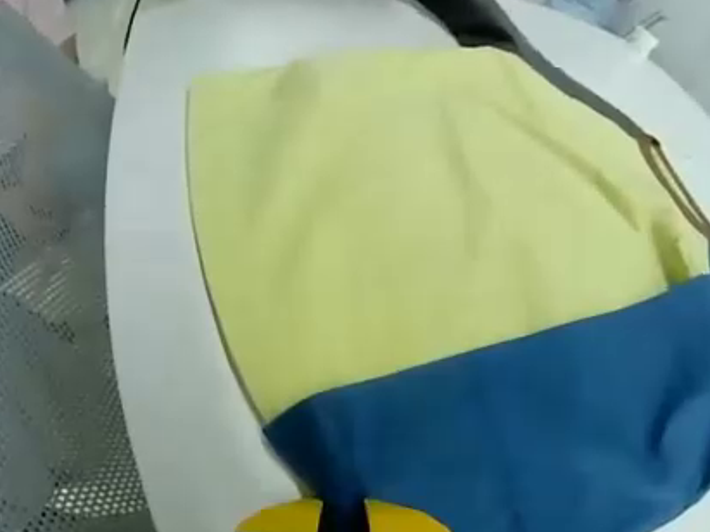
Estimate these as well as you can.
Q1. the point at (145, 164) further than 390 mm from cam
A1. No.

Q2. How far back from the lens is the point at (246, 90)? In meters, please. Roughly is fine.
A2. 0.22 m.

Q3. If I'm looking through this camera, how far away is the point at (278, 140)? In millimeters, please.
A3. 192 mm.

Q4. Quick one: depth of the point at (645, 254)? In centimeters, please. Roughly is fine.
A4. 19 cm.

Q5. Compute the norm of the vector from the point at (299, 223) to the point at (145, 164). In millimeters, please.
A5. 107 mm.

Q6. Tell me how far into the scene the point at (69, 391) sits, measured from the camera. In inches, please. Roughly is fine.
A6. 4 in.

